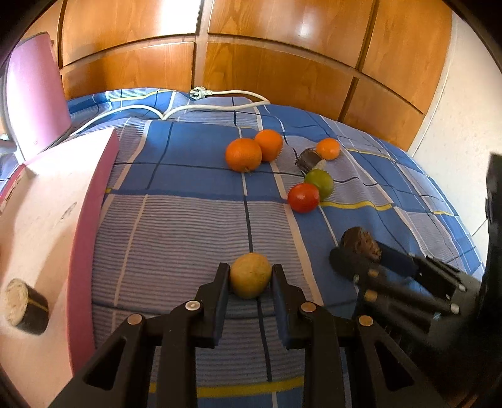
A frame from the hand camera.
(1) Should the camera pan left to bring the smaller orange seen at (328, 148) to the centre of the shot?
Solution: no
(2) Moving from the small round yellow-tan fruit seen at (250, 276) to the smaller orange seen at (328, 148), does the horizontal pixel coordinate increase?
Solution: yes
(3) Subtracting the camera distance of the smaller orange seen at (328, 148) from that of the small round yellow-tan fruit seen at (250, 276), is the result negative or positive?
Solution: negative
(4) With focus locked on the small round yellow-tan fruit seen at (250, 276), does the smaller orange seen at (328, 148) sit in front of the focus or behind the focus?
Solution: behind the focus
